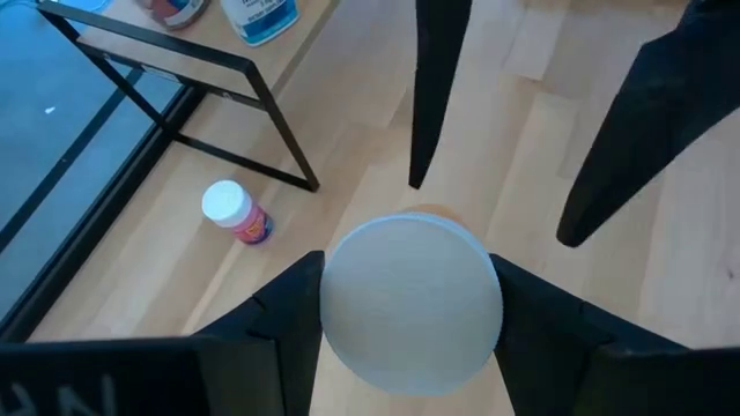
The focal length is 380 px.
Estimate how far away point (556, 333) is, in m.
0.068
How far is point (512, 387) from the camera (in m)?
0.087
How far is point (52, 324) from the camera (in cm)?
38.3
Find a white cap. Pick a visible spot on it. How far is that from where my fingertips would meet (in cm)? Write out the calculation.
Where the fingertips would meet: pixel (408, 276), depth ≈ 11.0 cm
White cap: pixel (227, 200), depth ≈ 32.2 cm
Forward = object depth - fingertip depth = 32.2 - 11.0 = 21.2 cm
Right of the fingertips ≈ -13.6 cm
Down from the fingertips ≈ -2.8 cm
Distance = √(forward² + right² + down²) = √(21.2² + (-13.6)² + (-2.8)²) = 25.3 cm
